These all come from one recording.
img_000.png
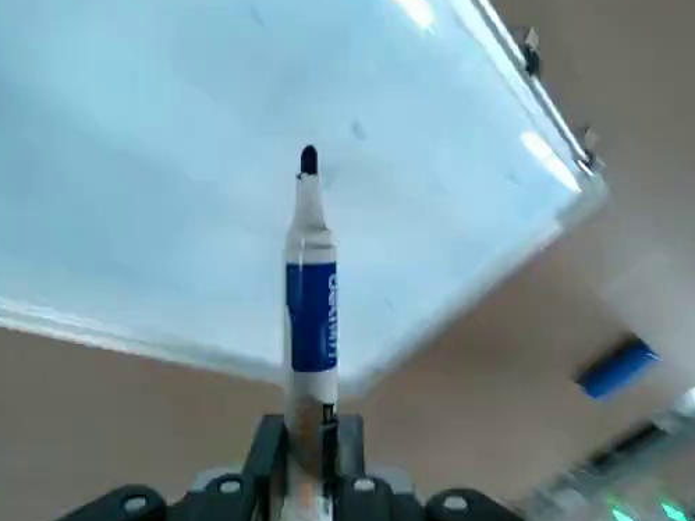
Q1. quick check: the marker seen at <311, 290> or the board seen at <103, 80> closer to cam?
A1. the marker

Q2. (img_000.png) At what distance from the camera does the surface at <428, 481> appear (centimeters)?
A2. 88.0 cm

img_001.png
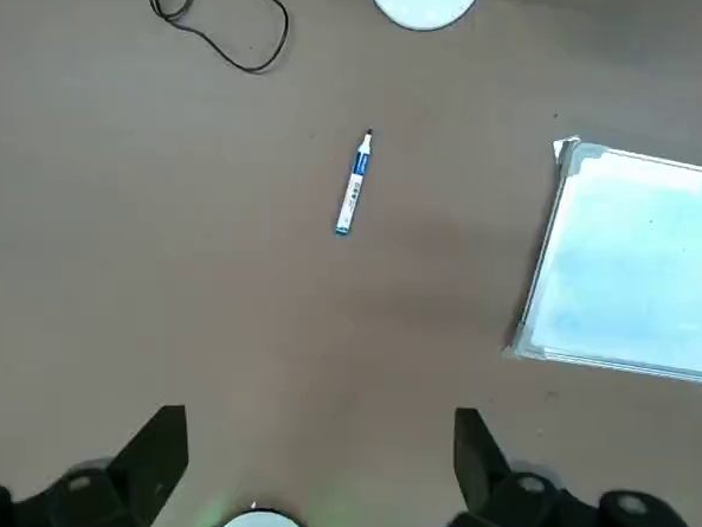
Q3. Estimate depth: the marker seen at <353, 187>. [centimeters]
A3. 58.2 cm

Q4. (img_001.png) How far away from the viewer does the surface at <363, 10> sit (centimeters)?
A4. 54.8 cm

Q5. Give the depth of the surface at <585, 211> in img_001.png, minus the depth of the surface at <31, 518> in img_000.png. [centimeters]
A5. 13.1 cm

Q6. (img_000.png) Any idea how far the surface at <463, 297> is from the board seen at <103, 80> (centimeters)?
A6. 33.9 cm

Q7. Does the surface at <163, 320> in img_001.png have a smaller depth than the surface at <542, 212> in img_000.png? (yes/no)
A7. no

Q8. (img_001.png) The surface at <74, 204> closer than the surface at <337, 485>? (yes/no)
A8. yes

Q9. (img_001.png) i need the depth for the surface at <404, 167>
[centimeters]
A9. 59.1 cm

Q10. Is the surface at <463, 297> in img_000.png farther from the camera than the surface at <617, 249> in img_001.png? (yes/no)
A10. no

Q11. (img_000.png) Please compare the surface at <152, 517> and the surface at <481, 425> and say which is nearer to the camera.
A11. the surface at <152, 517>

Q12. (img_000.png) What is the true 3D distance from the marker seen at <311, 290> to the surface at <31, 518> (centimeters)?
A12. 48.6 cm

